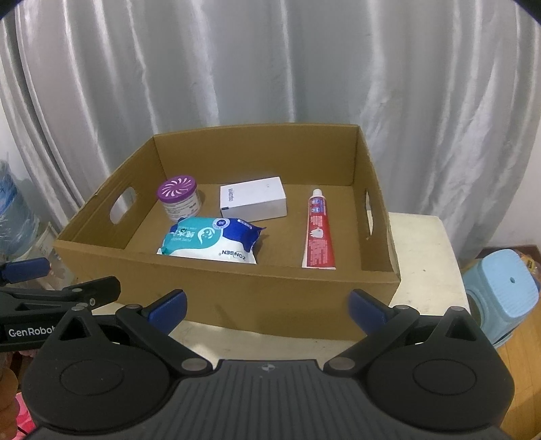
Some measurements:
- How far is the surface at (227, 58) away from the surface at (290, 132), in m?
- 0.242 m
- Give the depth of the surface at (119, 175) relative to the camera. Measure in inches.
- 11.9 in
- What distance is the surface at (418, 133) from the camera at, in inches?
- 18.4 in
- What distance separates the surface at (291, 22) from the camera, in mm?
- 348 mm
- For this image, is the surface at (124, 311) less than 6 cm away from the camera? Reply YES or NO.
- NO
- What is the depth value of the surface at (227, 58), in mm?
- 402 mm
